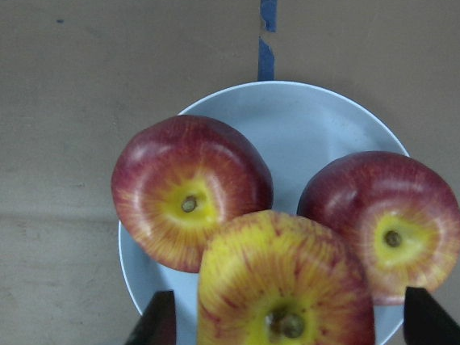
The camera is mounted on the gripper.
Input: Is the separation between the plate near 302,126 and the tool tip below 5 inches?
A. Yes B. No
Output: A
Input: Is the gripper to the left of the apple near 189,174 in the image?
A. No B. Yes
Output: A
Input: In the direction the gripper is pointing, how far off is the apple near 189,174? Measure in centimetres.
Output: 1.2 centimetres.
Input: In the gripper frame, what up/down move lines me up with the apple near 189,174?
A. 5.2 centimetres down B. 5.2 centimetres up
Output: B
